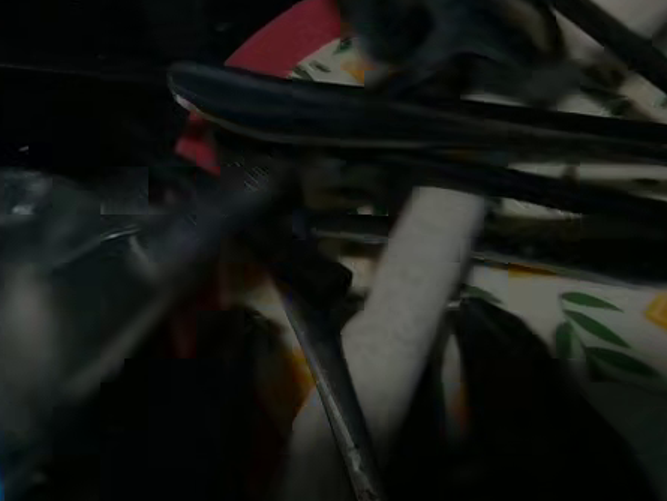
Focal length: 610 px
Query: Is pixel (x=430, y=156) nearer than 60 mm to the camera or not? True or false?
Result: false
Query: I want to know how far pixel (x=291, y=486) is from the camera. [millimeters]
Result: about 88 mm
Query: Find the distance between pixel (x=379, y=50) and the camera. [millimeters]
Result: about 133 mm
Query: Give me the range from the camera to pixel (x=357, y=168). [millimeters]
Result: about 116 mm
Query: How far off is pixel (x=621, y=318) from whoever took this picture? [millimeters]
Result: about 127 mm
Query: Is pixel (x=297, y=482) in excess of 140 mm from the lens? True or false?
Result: false
